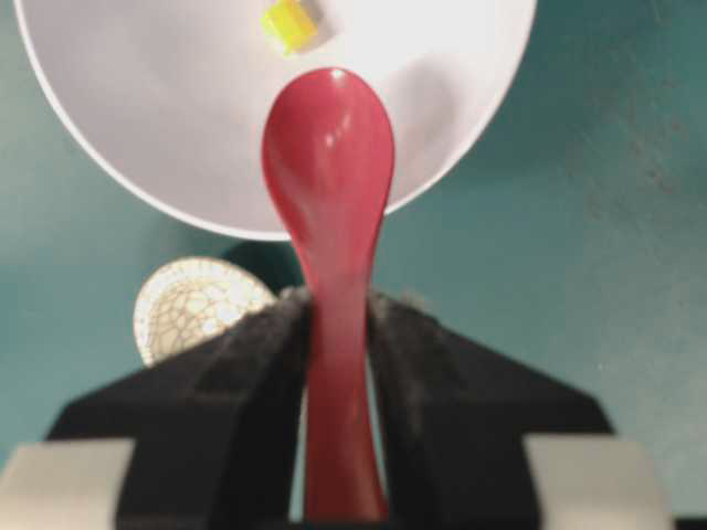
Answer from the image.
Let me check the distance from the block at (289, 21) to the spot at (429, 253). 100 millimetres
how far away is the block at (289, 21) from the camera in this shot 249 millimetres
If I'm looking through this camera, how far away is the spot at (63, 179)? 292 millimetres
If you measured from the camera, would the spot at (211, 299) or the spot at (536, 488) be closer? the spot at (536, 488)
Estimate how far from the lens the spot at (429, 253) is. 281 millimetres
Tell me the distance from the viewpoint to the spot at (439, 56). 232 millimetres
